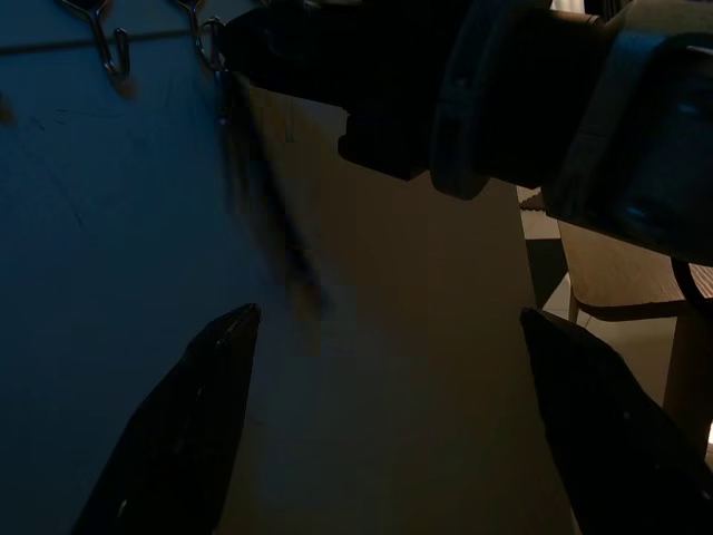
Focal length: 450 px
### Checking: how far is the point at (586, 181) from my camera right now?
10.1 cm

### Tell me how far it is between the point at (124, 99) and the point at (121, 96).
0.1 cm

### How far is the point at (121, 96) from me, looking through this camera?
14.6 cm

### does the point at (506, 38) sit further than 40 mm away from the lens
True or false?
true

